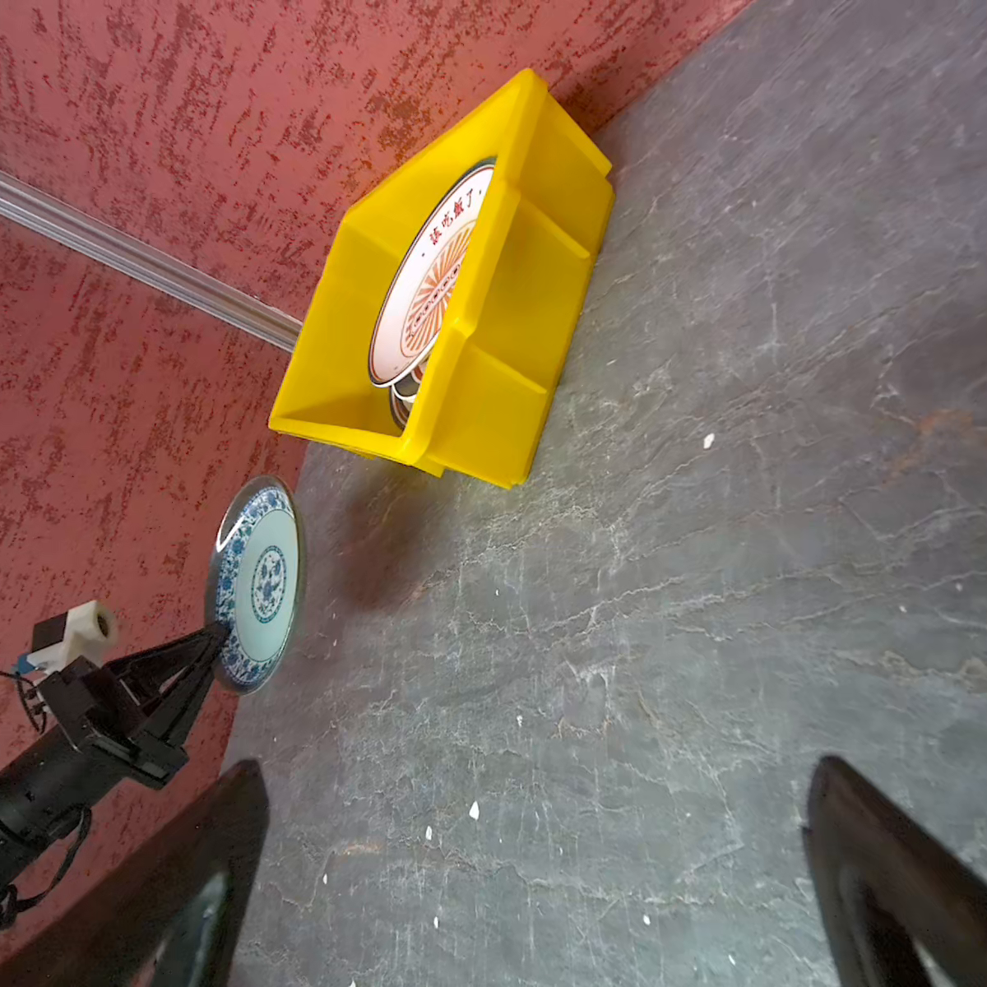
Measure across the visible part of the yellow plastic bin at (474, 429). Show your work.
Real size ≈ 24.2 cm
Opposite edges: (395, 459), (517, 74)
Size in pixels = √((517 - 395)² + (459 - 74)²) = 404 px
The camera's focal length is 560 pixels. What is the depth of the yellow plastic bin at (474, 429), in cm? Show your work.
Distance from the camera = focal length · real size / size in pixels = 560 · 24.2 / 404 = 33.5 cm
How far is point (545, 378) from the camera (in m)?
0.381
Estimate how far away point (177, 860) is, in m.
0.076
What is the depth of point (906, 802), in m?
0.180
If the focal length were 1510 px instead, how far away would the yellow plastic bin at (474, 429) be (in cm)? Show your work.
Distance from the camera = focal length · real size / size in pixels = 1510 · 24.2 / 404 = 90.5 cm
